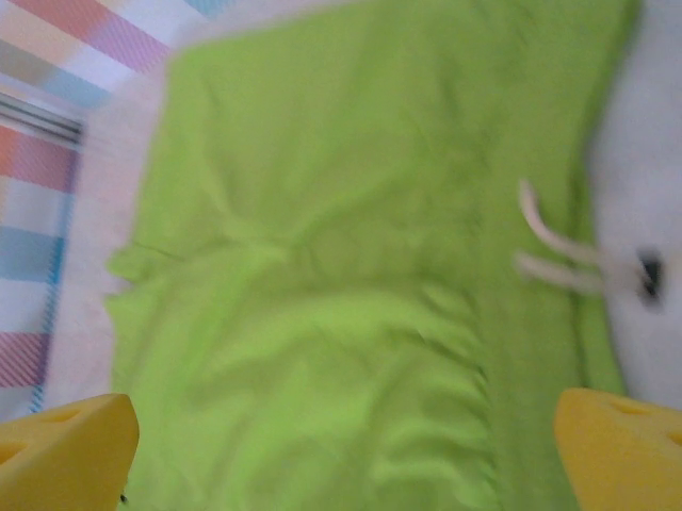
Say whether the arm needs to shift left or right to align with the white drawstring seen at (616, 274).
right
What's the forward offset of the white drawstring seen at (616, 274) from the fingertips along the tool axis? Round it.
0.12 m
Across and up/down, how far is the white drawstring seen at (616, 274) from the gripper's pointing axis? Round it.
right: 0.14 m / down: 0.03 m
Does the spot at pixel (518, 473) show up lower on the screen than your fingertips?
yes
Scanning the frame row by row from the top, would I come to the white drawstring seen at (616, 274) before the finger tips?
yes
